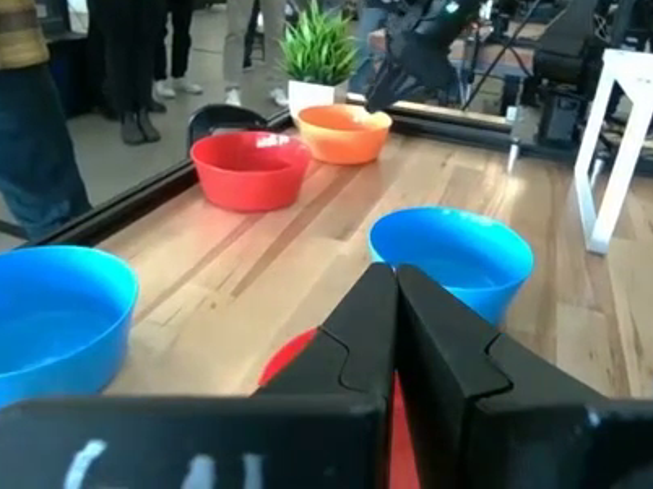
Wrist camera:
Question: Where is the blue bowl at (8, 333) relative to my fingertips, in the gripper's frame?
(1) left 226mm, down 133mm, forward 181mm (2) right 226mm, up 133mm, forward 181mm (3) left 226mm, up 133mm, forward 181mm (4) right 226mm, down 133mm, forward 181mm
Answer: 1

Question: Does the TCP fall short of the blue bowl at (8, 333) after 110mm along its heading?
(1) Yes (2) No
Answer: 1

